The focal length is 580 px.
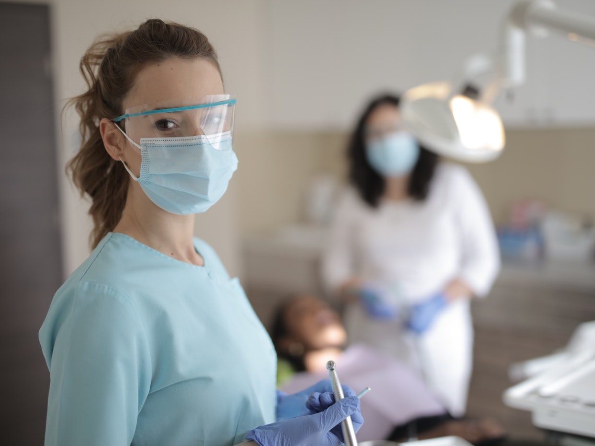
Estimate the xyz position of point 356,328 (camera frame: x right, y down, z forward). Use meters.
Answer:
(0.25, 0.45, 2.45)

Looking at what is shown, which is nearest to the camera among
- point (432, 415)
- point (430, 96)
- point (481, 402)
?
point (430, 96)

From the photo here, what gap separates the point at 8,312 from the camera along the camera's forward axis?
104 inches

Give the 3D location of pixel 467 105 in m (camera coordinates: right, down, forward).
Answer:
(0.41, -0.28, 1.40)

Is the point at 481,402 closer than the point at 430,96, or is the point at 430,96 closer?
the point at 430,96

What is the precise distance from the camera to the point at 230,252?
388cm

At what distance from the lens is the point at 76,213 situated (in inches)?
108

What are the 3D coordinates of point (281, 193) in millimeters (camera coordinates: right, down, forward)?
(-112, -209, 4121)

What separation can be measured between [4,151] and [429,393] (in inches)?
82.7

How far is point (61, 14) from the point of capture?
258 centimetres

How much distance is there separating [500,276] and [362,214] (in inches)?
35.5

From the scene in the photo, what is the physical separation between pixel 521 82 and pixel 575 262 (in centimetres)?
178

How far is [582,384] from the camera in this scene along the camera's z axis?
1.47m

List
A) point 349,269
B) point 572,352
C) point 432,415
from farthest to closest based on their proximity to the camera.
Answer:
point 349,269 → point 432,415 → point 572,352

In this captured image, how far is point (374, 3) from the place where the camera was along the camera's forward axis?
338 cm

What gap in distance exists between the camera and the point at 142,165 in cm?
91

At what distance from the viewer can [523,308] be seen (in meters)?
2.82

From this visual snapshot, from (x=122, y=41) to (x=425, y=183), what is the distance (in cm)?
166

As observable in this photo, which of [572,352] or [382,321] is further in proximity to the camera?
[382,321]

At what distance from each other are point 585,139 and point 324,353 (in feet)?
6.15

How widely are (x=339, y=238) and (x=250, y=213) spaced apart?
1.58 m

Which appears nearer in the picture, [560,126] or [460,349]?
[460,349]

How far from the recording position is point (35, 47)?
2.66 metres
